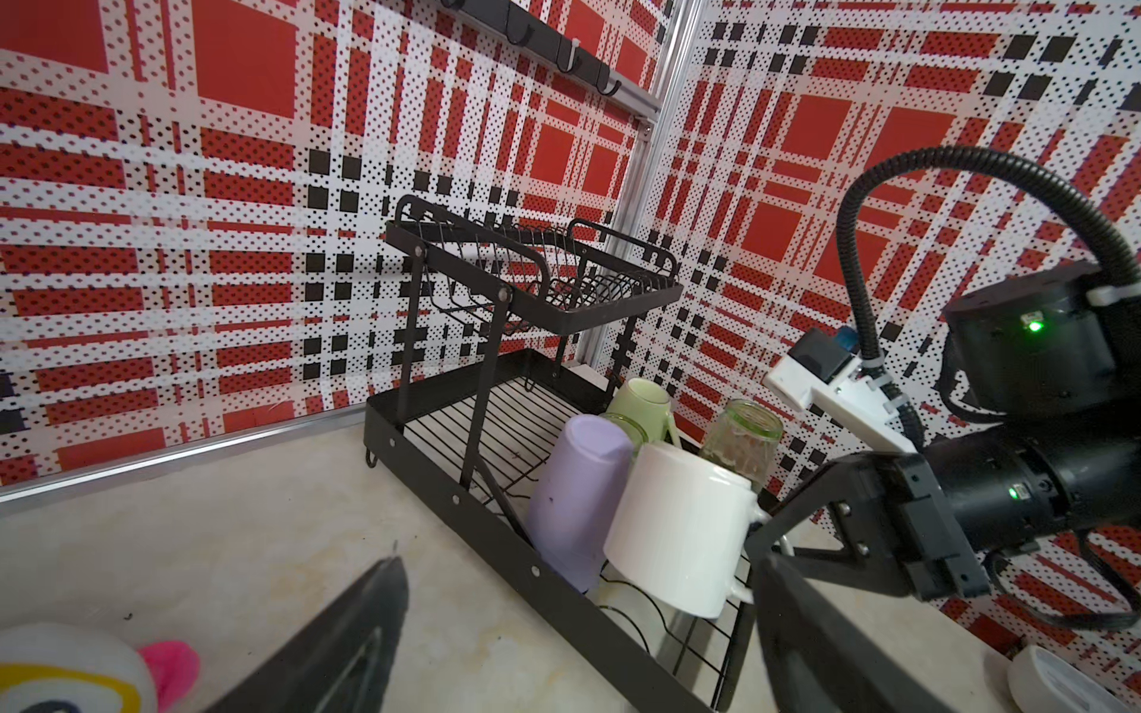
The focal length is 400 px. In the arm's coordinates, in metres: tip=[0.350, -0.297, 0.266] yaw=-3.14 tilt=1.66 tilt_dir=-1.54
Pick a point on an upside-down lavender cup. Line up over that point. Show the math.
Upside-down lavender cup: at (573, 494)
Going straight down, the gripper lands: below the image
Offset right in the image ≈ 0.029 m
Offset up in the image ≈ 0.185 m
Image right, in the arm's axes = (cos(yaw), sin(yaw)) = (cos(-3.14), sin(-3.14)) = (-1.000, -0.002)
Image up, in the arm's axes = (-sin(yaw), cos(yaw)) = (0.002, -1.000)
Move = offset right * image right + offset up * image up = 0.029 * (-1.000, -0.002) + 0.185 * (0.002, -1.000) = (-0.029, -0.185) m
Goal = tip + move = (0.350, -0.297) + (-0.029, -0.185) = (0.321, -0.482) m
Distance to move = sqrt((-0.029)^2 + (-0.185)^2) = 0.187 m
Already lined up (within 0.02 m)? 0.187 >= 0.02, so no
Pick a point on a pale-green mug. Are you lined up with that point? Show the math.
Pale-green mug: at (643, 398)
Going straight down, the gripper lands: below the image
Offset right in the image ≈ 0.110 m
Offset up in the image ≈ 0.353 m
Image right, in the arm's axes = (cos(yaw), sin(yaw)) = (cos(-3.14), sin(-3.14)) = (-1.000, -0.002)
Image up, in the arm's axes = (-sin(yaw), cos(yaw)) = (0.002, -1.000)
Move = offset right * image right + offset up * image up = 0.110 * (-1.000, -0.002) + 0.353 * (0.002, -1.000) = (-0.109, -0.353) m
Goal = tip + move = (0.350, -0.297) + (-0.109, -0.353) = (0.241, -0.650) m
Distance to move = sqrt((-0.109)^2 + (-0.353)^2) = 0.369 m
Lined up (within 0.02 m)? 0.369 >= 0.02, so no
